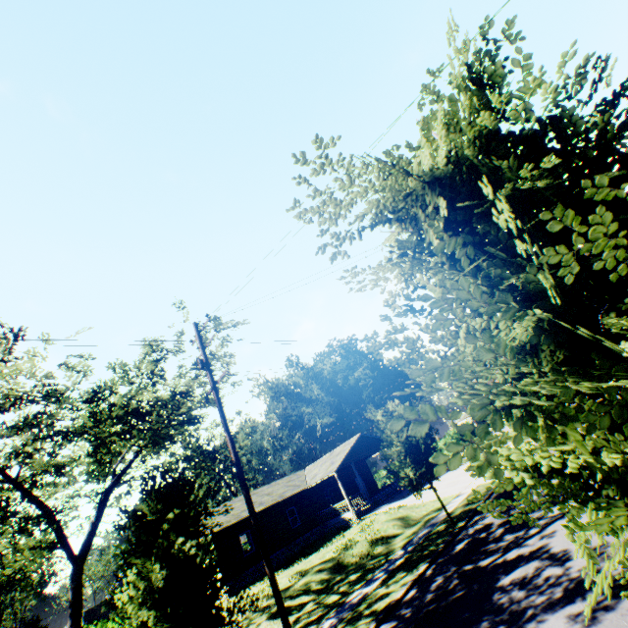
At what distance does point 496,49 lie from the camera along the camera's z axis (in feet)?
8.78

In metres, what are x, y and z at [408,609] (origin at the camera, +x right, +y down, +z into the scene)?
(2.85, 8.89, 9.44)

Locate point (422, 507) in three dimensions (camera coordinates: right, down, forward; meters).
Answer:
(7.59, 13.57, 21.98)

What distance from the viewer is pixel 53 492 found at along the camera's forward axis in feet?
50.6

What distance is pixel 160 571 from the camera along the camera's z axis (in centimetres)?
748

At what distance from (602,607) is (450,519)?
1016 cm

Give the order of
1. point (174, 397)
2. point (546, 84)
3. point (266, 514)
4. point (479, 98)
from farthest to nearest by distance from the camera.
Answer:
1. point (266, 514)
2. point (174, 397)
3. point (479, 98)
4. point (546, 84)

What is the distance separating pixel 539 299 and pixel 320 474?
32870 mm

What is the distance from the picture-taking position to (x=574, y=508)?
2.13 m

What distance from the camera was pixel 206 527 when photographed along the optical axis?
8211mm

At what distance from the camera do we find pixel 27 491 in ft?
40.9

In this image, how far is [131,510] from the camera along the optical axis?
8.62m

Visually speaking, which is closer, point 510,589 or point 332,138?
point 332,138

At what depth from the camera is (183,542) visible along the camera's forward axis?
8.14 m

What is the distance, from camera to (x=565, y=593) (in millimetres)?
6594

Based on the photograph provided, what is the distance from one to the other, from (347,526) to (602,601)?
25.8 m

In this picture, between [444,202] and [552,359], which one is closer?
[444,202]

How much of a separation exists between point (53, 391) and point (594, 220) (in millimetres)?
15476

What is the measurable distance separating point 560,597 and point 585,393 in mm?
7357

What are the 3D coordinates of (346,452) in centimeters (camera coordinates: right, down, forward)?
(318, 1342, 3036)

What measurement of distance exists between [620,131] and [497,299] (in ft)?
4.97

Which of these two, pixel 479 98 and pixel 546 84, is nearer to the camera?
pixel 546 84

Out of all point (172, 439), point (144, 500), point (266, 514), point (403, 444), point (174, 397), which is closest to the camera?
point (144, 500)
